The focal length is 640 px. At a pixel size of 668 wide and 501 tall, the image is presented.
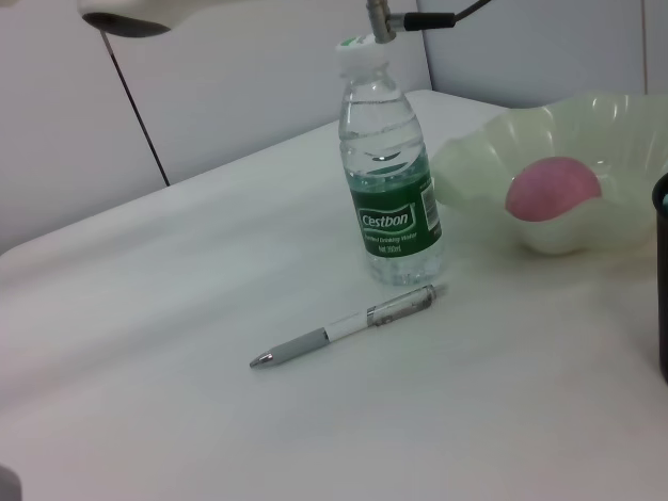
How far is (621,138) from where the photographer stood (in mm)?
544

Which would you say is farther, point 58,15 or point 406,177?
point 58,15

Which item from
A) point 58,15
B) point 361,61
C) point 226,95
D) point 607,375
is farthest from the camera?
point 226,95

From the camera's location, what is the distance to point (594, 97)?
0.56m

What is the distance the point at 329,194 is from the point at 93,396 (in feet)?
1.05

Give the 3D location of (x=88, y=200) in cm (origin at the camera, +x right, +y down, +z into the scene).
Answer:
(-31.3, -6.3, 83.2)

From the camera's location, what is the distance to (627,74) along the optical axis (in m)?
0.59

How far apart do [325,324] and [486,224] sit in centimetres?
13.8

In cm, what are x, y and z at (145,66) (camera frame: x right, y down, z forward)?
(-23.0, -22.5, 79.9)

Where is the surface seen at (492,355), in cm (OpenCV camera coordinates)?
(9.7, 6.5, 39.7)

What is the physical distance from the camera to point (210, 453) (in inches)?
15.20

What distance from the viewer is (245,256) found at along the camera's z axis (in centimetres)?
60.8

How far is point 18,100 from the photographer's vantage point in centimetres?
75.8

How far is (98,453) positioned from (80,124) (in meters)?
0.50

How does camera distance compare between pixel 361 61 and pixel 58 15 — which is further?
pixel 58 15

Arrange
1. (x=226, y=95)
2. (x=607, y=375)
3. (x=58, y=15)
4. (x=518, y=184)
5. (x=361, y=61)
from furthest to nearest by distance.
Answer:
(x=226, y=95), (x=58, y=15), (x=518, y=184), (x=361, y=61), (x=607, y=375)

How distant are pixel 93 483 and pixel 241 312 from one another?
0.17 m

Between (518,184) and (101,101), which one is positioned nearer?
(518,184)

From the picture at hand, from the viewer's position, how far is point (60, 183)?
0.81 metres

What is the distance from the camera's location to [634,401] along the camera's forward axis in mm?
338

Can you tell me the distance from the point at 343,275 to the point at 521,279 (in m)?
0.14

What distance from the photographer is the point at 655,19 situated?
54.1cm

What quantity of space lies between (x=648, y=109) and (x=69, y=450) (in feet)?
1.64
